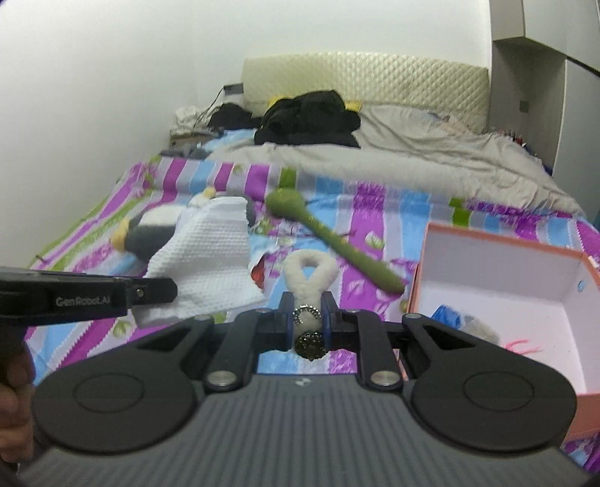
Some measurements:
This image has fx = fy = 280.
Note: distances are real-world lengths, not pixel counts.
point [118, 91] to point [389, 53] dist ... 178 centimetres.
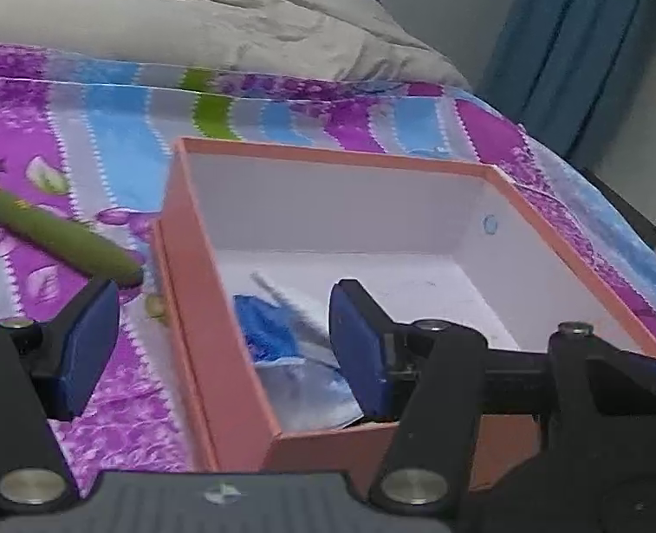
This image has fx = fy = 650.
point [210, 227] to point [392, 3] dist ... 177 centimetres.
